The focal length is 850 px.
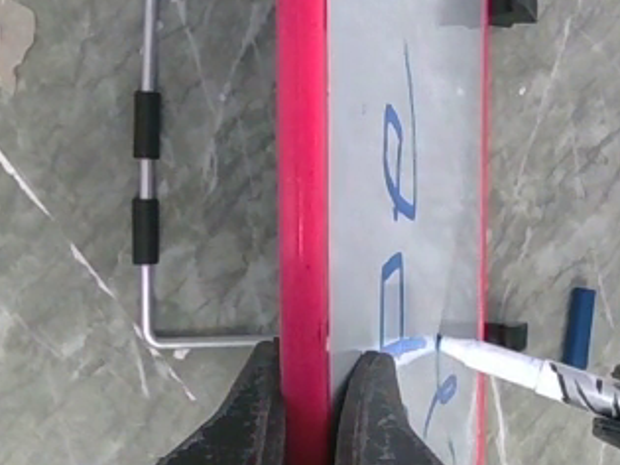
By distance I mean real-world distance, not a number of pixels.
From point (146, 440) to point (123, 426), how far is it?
1.1 cm

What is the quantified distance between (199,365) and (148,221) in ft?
0.21

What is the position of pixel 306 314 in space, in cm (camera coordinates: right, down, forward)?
(0.0, 1.1, 11.1)

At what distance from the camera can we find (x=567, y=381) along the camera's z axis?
22.7 centimetres

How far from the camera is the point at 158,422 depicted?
349 mm

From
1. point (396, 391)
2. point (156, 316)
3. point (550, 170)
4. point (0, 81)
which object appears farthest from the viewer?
point (550, 170)

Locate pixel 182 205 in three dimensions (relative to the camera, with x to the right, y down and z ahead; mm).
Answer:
(-51, -10, 348)

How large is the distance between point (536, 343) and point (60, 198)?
0.23 meters

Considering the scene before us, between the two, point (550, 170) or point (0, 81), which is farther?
point (550, 170)

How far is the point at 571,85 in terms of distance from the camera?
41.8 cm

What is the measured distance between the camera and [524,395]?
0.41 m

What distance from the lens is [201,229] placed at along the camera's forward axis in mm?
351

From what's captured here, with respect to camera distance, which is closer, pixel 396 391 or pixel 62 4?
pixel 396 391

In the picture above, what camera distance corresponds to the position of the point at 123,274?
341 millimetres

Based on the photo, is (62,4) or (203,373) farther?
(203,373)

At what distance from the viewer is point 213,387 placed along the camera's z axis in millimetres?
356

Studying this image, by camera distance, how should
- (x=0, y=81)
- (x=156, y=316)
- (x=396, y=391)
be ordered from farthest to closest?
(x=156, y=316), (x=0, y=81), (x=396, y=391)

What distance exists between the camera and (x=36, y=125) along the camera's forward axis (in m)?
0.33

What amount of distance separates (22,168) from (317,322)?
243 mm

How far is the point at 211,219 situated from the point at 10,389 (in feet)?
0.33

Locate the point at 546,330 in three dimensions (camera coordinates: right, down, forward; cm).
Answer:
(11.9, 4.9, 41.8)

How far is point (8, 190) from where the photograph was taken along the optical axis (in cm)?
32.5

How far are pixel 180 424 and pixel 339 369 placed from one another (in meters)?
0.24
